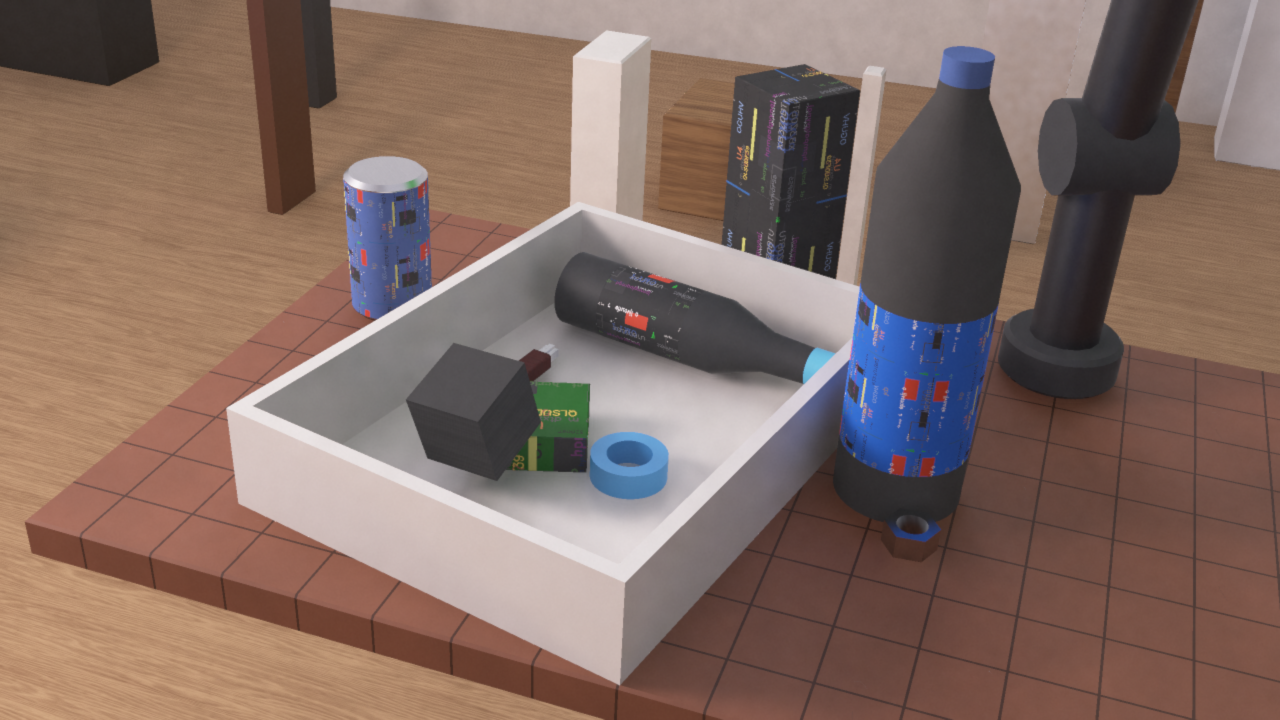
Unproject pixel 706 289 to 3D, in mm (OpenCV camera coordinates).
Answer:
(54, -57, 1133)

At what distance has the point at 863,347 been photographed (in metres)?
0.894

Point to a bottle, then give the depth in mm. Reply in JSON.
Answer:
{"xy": [677, 321], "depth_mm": 1061}

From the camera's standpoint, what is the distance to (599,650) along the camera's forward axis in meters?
0.788

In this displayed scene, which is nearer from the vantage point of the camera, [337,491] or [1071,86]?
[337,491]

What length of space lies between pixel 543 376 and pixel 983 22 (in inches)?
124.24

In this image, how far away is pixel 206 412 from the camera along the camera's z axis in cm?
101.4

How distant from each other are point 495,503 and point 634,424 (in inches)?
5.44

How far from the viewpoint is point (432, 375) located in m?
0.911

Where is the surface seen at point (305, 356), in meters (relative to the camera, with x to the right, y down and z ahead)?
(-0.262, -0.003, 1.088)

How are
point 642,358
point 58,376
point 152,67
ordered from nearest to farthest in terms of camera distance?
point 642,358 < point 58,376 < point 152,67

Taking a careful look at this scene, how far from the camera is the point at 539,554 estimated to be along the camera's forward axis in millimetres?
781

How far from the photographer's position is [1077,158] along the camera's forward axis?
0.986m

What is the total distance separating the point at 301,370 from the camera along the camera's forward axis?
92.7 cm

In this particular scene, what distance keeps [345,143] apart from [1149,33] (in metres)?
2.771

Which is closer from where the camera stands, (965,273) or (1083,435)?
(965,273)

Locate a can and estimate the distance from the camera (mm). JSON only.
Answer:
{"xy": [387, 233], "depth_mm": 1095}

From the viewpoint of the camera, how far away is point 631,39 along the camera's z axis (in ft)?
8.398

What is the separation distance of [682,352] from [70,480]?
149.7cm
